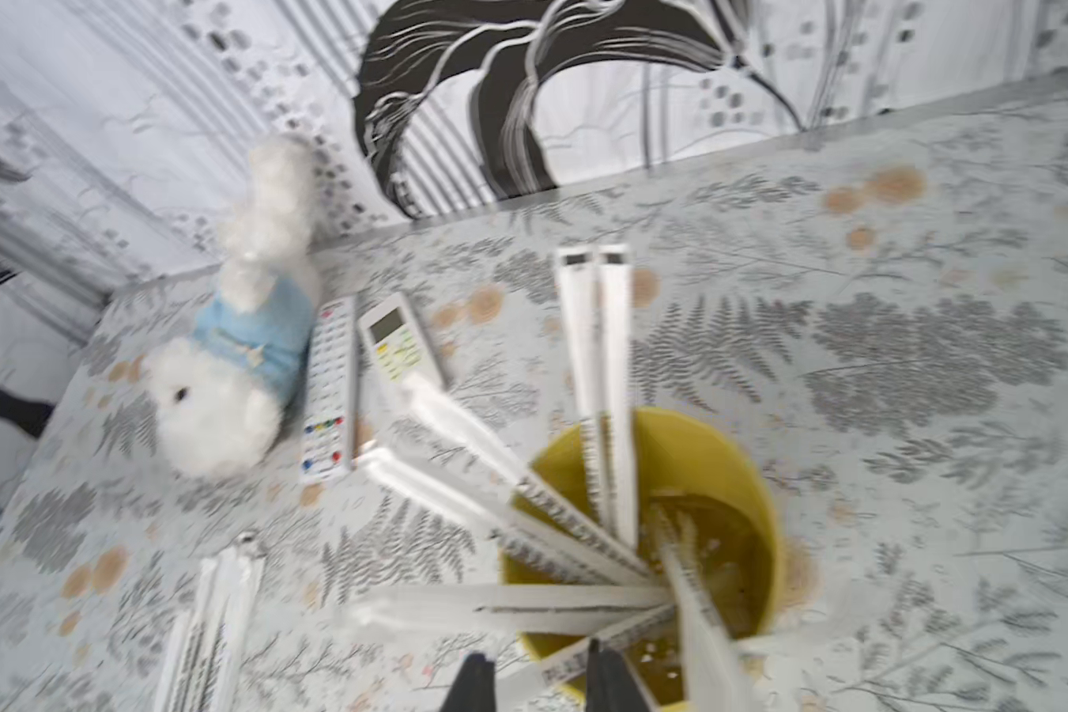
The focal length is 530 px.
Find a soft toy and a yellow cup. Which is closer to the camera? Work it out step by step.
Soft toy: at (224, 375), depth ~ 45.7 cm
Yellow cup: at (708, 478), depth ~ 26.4 cm
Comparison: 26.4 < 45.7
Closer to the camera: yellow cup
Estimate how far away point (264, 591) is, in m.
0.449
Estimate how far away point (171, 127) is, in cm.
55.2
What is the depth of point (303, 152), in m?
0.521
